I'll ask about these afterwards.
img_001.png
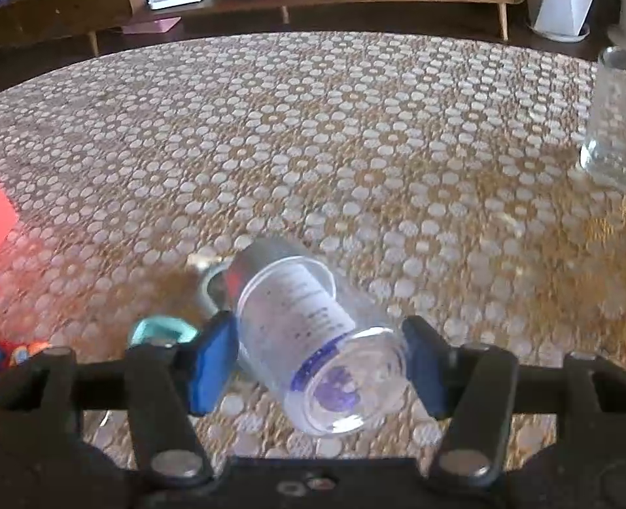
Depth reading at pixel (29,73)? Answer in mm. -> 1780
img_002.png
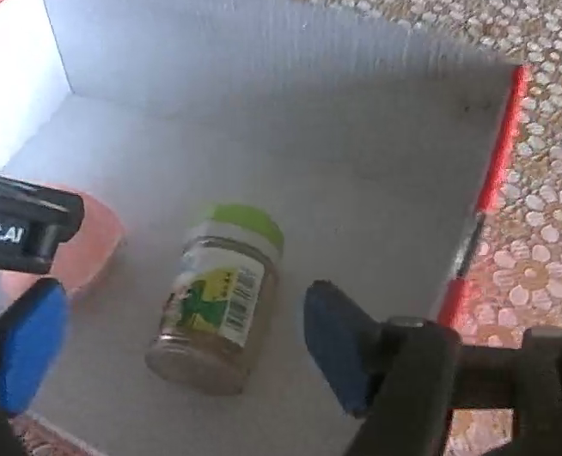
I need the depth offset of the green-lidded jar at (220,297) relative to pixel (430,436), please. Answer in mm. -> 198
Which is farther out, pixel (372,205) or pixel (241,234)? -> pixel (372,205)
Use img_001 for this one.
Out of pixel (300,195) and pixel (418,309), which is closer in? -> pixel (418,309)
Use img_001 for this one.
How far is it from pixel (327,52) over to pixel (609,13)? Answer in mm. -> 1576
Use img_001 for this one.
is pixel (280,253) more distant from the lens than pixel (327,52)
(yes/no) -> no
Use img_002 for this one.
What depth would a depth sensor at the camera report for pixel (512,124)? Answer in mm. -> 235
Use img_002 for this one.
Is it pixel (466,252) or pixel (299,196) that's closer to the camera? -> pixel (466,252)
